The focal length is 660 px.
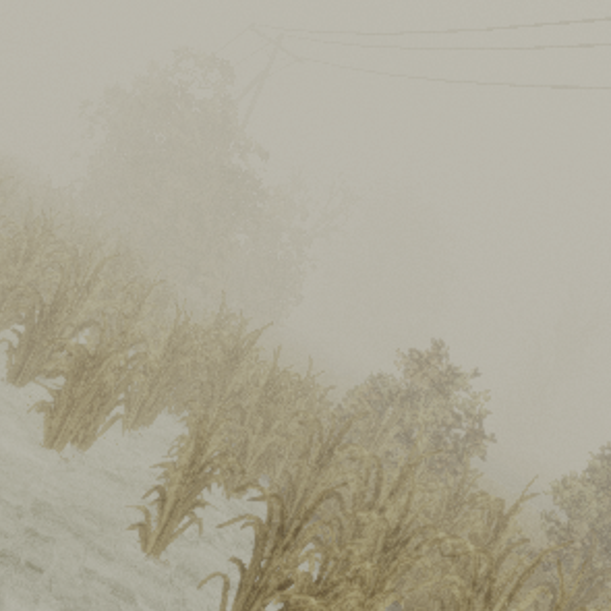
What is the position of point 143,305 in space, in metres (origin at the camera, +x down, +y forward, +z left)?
(0.07, 9.66, 2.29)

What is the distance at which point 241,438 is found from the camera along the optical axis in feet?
26.6

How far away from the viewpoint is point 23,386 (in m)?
7.93

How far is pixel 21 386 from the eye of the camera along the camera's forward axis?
7827 mm

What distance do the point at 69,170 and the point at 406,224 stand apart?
32.9m

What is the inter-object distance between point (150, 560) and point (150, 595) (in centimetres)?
36

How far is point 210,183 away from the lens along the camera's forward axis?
21.5 m

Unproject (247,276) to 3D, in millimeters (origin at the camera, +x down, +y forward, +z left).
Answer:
(-1026, 28799, 2418)

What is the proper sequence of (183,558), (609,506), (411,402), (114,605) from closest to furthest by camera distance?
1. (114,605)
2. (183,558)
3. (609,506)
4. (411,402)

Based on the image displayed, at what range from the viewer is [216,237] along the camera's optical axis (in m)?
22.1

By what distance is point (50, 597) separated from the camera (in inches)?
175

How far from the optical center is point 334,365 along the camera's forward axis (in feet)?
109

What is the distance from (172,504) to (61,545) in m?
0.92

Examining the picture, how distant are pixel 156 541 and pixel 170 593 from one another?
44 centimetres

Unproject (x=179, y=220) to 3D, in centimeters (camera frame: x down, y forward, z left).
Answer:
(-253, 2198, 399)

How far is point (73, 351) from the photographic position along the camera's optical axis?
20.9ft

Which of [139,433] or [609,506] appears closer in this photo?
[139,433]

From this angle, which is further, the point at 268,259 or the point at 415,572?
the point at 268,259

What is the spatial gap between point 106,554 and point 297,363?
16613 mm

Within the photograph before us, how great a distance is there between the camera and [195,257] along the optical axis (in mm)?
22231

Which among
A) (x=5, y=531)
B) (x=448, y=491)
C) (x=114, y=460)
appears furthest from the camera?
(x=114, y=460)
